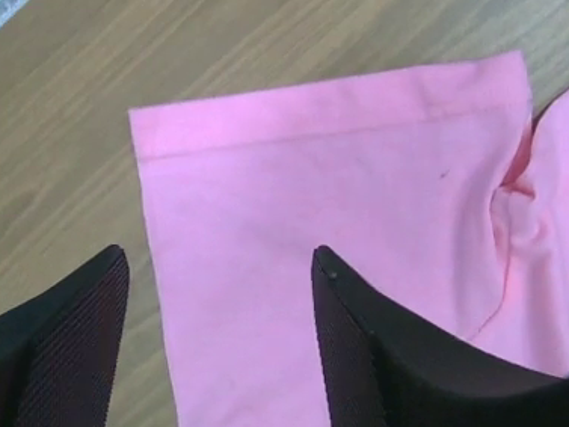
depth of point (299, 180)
Its depth is about 0.260 meters.

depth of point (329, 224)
Its depth is about 0.260 meters.

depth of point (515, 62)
Its depth is about 0.248 meters.

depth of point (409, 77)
Its depth is about 0.252 meters.

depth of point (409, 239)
Its depth is about 0.257 meters.

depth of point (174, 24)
Its depth is about 0.260 meters.

